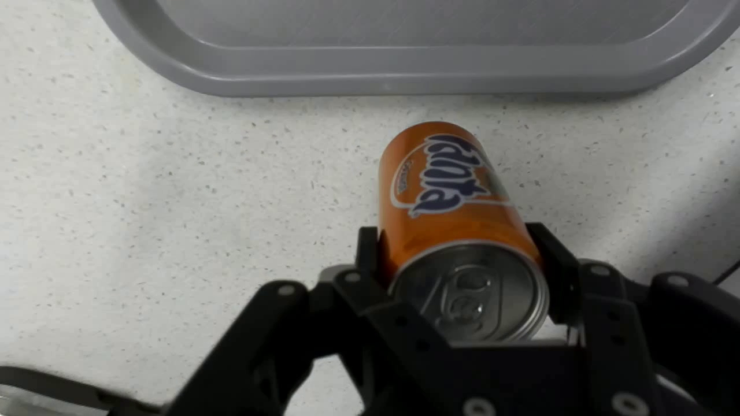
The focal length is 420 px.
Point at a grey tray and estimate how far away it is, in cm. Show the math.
Location: (240, 48)
Endpoints: (129, 48), (715, 48)
Size in the image = 715 - 129 = 586 px
True size ≈ 28.0 cm
Distance from the camera = focal length · true size / size in the image = 420 · 28.0 / 586 = 20.1 cm
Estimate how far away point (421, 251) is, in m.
0.13
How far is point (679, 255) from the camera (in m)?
0.30
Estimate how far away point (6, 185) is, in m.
0.26
